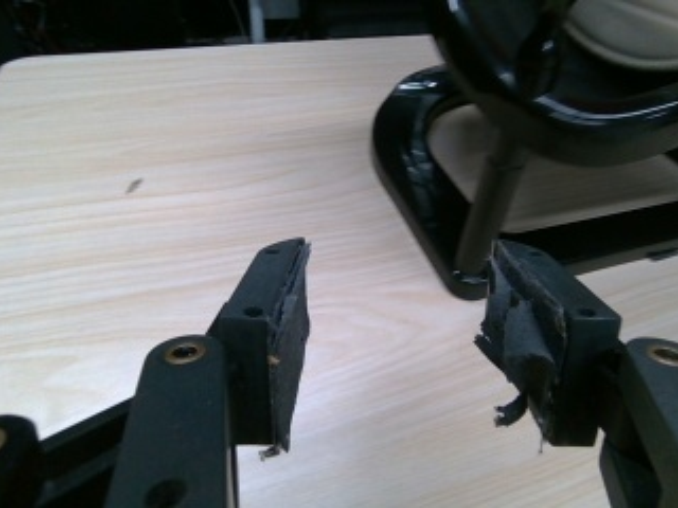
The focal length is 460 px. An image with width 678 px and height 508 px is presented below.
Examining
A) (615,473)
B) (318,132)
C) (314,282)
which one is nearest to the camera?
(615,473)

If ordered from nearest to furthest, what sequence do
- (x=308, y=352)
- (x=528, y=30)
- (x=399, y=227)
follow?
(x=528, y=30) → (x=308, y=352) → (x=399, y=227)

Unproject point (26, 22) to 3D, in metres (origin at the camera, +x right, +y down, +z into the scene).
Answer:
(-1.011, -0.753, 1.530)

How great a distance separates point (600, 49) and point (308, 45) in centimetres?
34.6

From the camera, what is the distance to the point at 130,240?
0.26 metres

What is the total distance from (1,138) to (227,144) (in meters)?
0.15

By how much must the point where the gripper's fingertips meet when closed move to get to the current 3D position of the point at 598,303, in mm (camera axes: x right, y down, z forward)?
(30, 1, -36)

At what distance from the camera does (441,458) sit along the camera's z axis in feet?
0.59

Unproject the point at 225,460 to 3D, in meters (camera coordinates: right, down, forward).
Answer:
(-0.013, 0.023, 0.052)

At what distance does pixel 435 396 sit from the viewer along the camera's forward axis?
0.20m

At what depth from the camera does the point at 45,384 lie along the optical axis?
0.20m

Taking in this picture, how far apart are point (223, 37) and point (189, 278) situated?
1.88 meters

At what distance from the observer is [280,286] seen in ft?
0.28

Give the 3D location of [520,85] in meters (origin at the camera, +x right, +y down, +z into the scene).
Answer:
(0.065, -0.061, 0.162)

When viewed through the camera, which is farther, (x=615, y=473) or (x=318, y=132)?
(x=318, y=132)

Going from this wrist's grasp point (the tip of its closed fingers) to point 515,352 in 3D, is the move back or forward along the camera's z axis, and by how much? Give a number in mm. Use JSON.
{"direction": "back", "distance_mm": 33}

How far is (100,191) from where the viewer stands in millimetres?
290

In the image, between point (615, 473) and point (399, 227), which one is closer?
point (615, 473)

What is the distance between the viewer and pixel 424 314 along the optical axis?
0.752ft

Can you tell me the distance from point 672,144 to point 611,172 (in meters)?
0.16

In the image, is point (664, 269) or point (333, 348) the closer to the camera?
point (333, 348)

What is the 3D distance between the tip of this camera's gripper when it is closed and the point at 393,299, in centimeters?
12.5

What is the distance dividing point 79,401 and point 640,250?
0.30 m

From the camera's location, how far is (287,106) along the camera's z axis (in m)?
0.38

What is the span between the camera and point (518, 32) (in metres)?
0.17

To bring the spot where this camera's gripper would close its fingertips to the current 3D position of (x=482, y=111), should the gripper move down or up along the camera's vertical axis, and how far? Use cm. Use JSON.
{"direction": "up", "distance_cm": 6.3}

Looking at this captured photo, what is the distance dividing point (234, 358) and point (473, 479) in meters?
0.14
